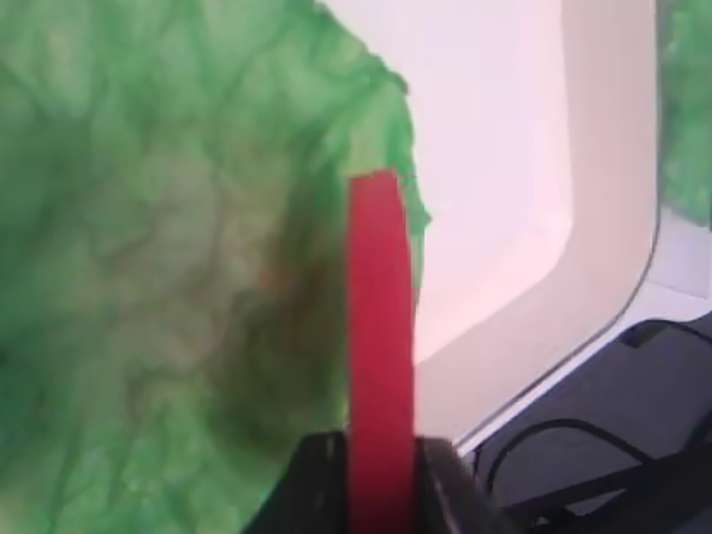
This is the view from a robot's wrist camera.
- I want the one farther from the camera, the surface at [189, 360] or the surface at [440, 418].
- the surface at [440, 418]
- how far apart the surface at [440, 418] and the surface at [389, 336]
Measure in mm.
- roughly 117 millimeters
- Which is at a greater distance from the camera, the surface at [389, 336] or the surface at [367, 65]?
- the surface at [367, 65]
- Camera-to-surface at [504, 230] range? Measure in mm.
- roughly 236 millimeters
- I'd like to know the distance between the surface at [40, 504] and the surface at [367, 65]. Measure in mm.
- roughly 98 millimeters
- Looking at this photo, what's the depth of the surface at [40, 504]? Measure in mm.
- roughly 144 millimeters
